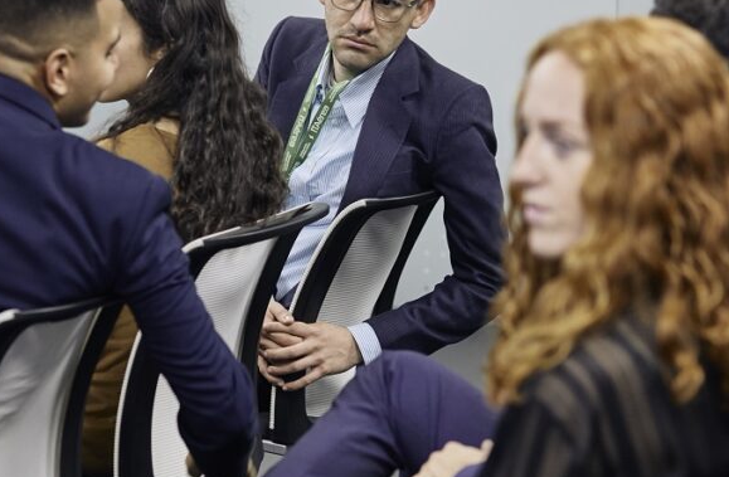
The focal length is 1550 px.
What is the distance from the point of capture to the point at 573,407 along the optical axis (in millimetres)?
1329

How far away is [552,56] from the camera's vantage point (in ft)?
4.88

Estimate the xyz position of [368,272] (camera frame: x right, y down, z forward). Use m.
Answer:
(0.01, 0.07, 3.03)

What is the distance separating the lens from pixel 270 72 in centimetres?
370

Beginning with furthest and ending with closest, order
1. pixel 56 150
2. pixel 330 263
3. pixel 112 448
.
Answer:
1. pixel 330 263
2. pixel 112 448
3. pixel 56 150

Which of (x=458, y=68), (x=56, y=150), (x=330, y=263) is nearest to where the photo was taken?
(x=56, y=150)

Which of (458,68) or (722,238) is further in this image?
(458,68)

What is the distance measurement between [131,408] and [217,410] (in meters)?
0.19

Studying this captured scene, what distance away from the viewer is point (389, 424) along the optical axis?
208 cm

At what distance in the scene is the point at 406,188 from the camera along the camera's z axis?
335cm

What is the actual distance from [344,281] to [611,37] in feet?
5.26

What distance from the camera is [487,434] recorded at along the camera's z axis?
81.3 inches

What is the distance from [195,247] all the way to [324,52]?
139cm

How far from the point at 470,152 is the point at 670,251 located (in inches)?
76.0

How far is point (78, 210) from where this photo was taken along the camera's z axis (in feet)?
6.77

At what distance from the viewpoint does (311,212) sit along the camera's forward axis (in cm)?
256

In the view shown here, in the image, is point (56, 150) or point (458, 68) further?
point (458, 68)

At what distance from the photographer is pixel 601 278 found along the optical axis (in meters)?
1.39

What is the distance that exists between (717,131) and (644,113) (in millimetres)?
75

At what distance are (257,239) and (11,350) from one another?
52cm

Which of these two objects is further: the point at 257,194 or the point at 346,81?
the point at 346,81

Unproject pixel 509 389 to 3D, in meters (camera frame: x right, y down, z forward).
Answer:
(0.13, 0.14, 1.41)

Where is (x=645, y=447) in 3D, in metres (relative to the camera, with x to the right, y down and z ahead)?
(0.25, 0.18, 1.36)
